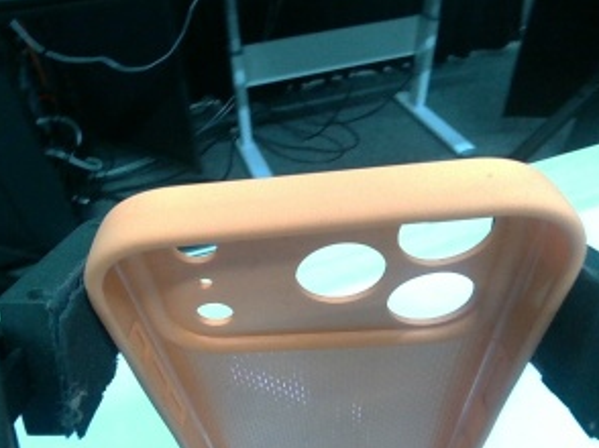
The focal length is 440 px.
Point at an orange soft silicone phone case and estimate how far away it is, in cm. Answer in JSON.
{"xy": [288, 359], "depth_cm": 9.0}
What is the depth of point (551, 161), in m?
0.492
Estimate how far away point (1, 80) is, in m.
0.941
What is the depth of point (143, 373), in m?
0.083
